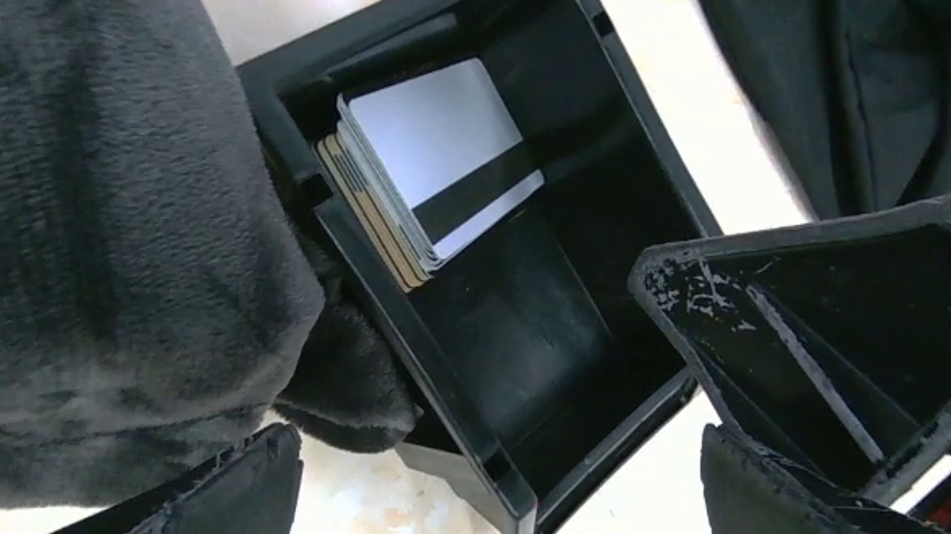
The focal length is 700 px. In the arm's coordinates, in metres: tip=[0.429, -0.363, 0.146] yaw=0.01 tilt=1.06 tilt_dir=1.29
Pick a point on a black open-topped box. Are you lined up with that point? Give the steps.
Black open-topped box: at (545, 369)
Going straight down, the gripper lands at: (361, 440)
Error right in the picture ≈ 0.084 m
Error up in the picture ≈ 0.030 m
Picture right, in the arm's axes = (cos(yaw), sin(yaw)) = (cos(0.01), sin(0.01)) = (1.000, 0.010)
Picture up, in the arm's axes = (-sin(yaw), cos(yaw)) = (-0.010, 1.000)
Move = error right × picture right + error up × picture up = 0.084 × (1.000, 0.010) + 0.030 × (-0.010, 1.000) = (0.084, 0.031) m
Target = tip + move = (0.429, -0.363) + (0.084, 0.031) = (0.513, -0.332) m
Distance to move = √(0.084² + 0.031²) = 0.090 m
Lined up (within 0.02 m)? 0.090 ≥ 0.02, so no
